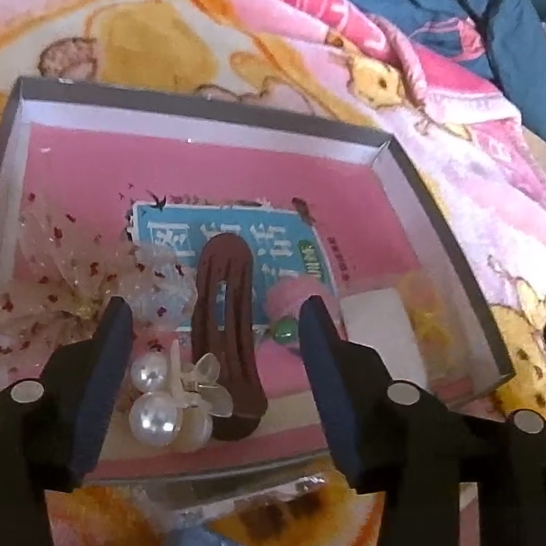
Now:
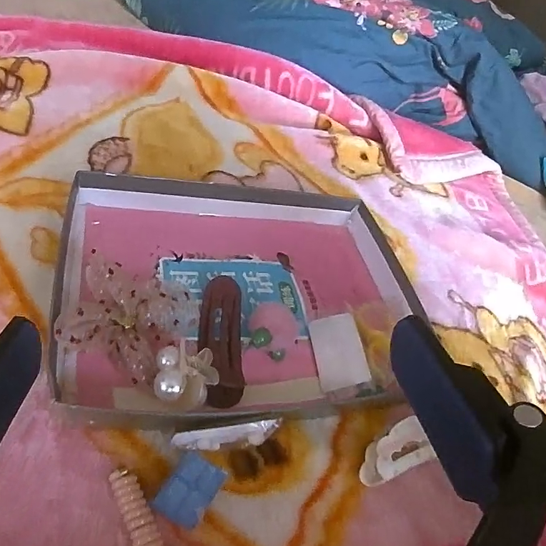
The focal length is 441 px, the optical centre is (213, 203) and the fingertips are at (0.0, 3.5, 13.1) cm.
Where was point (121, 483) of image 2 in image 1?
out of view
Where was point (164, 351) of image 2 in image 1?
[144, 360]
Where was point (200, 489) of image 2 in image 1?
out of view
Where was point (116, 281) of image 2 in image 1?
[67, 248]
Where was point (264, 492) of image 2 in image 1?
out of view
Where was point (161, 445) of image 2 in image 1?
[144, 502]
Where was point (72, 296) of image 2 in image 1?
[3, 267]
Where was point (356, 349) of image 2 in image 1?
[406, 338]
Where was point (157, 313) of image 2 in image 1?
[132, 297]
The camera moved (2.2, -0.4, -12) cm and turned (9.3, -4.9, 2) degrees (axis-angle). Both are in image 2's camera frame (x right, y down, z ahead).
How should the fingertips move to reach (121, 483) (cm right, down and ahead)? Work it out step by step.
In image 1: out of view, so can't triangulate
Depth by eye: about 21.8 cm
Right of the camera: about -5.4 cm
Down from the camera: about 16.6 cm
From the fingertips = (right, down, depth) - fingertips = (-5.4, 16.6, 21.8) - (0.0, 3.5, 13.1) = (-5.4, 13.1, 8.7) cm
Would the fingertips close on that exact spot? no
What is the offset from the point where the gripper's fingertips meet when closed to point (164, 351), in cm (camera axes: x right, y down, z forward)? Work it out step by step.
In image 1: (144, 360)
Lens distortion: small
Without the rotation = (144, 360) rotated by (-9.3, 4.9, -2) degrees = (186, 446)
Disparity in y = 446 - 351 = 95 px
Pixels from centre = 446 - 203 = 243 px
Depth = (focal length * move down - pixels from centre * move ahead) / disparity = (441 * (-0.4) - 243 * (-12)) / 95 = (-176.4 - (-2916)) / 95 = 2739.6 / 95 = 28.8 cm
Right of the camera: about -3.4 cm
Down from the camera: about 10.1 cm
From the fingertips = (right, down, depth) - fingertips = (-3.4, 10.1, 28.8) - (0.0, 3.5, 13.1) = (-3.4, 6.6, 15.7) cm
Would the fingertips close on that exact spot? no
